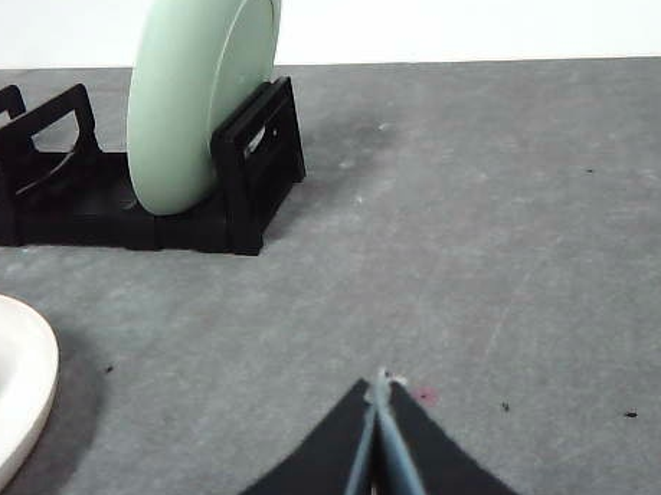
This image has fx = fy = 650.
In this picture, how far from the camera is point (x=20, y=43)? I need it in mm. Close to 841 millimeters.
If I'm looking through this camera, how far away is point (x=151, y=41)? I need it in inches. About 13.1 inches.
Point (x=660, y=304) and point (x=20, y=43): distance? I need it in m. It's about 0.802 meters.
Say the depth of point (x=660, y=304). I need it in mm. Somewhere near 327 millimeters.
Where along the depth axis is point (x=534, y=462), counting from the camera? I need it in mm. About 255 millimeters.
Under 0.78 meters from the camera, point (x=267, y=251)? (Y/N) Y
